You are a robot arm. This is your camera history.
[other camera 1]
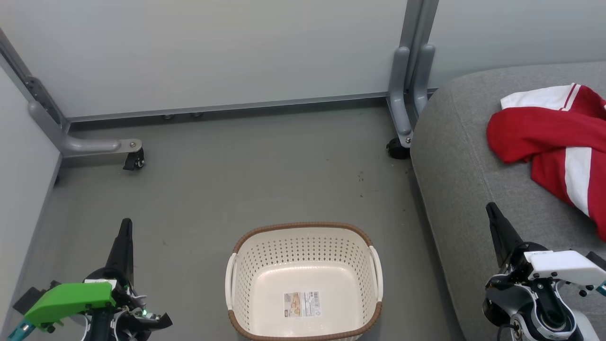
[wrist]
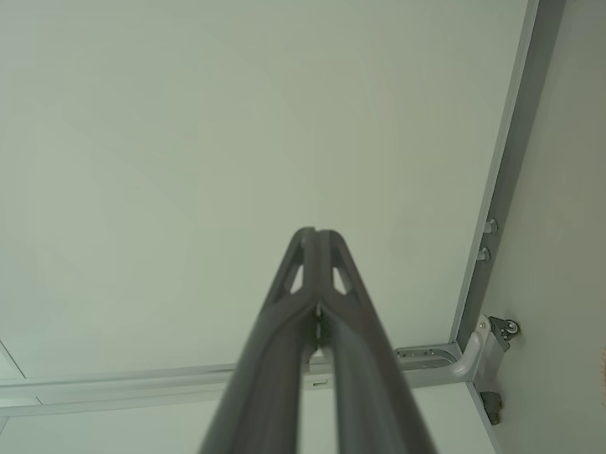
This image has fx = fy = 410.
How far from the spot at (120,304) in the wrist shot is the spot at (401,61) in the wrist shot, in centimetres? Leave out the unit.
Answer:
81.2
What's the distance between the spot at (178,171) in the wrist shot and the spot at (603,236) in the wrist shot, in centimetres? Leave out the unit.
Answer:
74.4
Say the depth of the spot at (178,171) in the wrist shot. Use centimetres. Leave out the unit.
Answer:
79.0
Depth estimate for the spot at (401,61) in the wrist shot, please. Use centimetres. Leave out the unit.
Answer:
70.1
